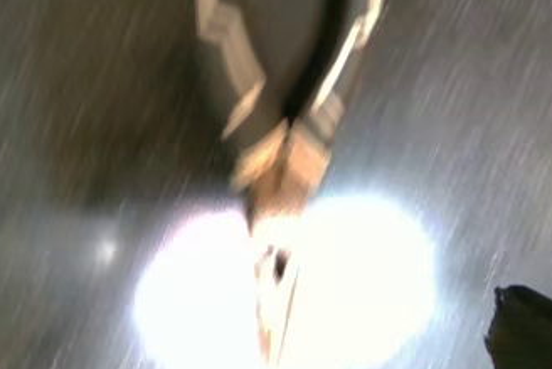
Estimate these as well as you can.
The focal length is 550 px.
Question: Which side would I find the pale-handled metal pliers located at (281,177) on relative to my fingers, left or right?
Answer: right

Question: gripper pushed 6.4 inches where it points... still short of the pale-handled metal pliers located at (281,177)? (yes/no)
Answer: No

